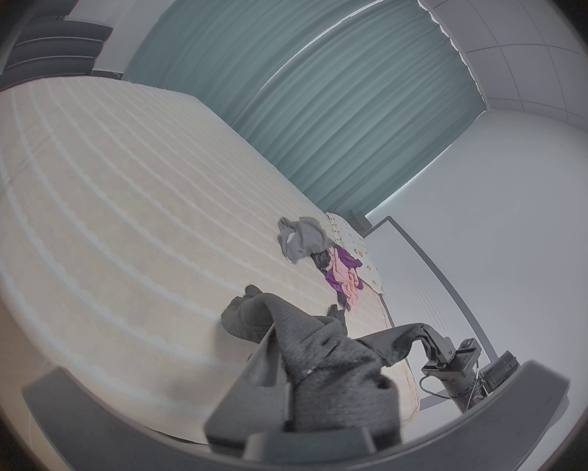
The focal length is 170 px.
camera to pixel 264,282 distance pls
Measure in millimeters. 415
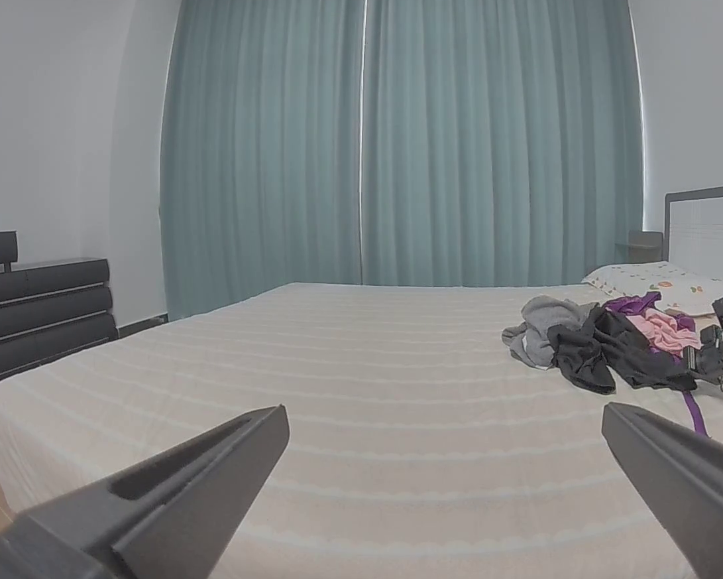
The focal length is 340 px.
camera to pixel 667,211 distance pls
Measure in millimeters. 1228
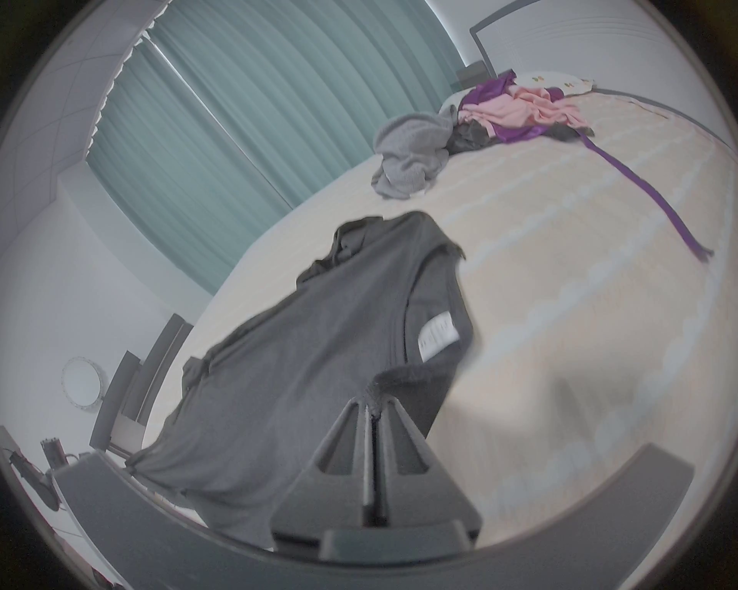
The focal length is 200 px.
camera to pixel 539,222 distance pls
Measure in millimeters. 140
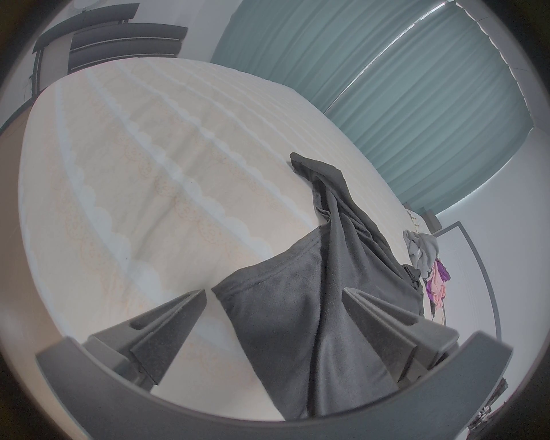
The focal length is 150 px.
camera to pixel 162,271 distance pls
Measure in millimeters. 81
